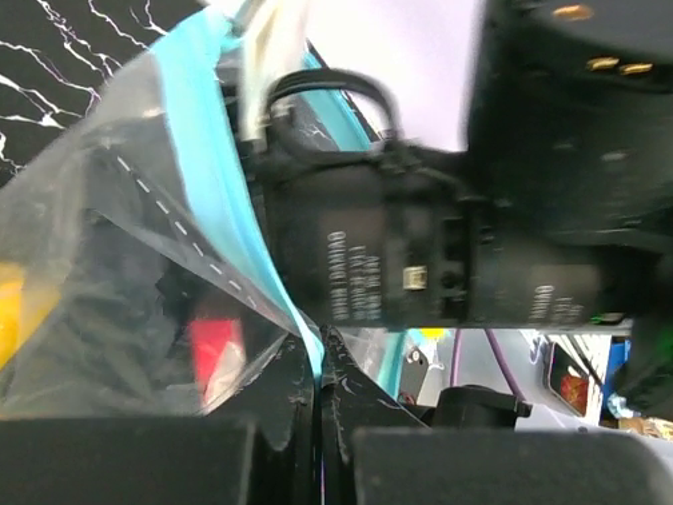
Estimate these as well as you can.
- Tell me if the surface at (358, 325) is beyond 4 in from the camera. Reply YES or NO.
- YES.
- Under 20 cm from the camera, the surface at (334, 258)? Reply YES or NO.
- YES.
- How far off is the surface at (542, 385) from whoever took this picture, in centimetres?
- 74.9 cm.
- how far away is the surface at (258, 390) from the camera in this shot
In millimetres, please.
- 89 mm.
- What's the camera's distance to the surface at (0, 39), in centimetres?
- 29.3 cm.
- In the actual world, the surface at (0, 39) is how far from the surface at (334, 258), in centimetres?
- 27.2 cm.
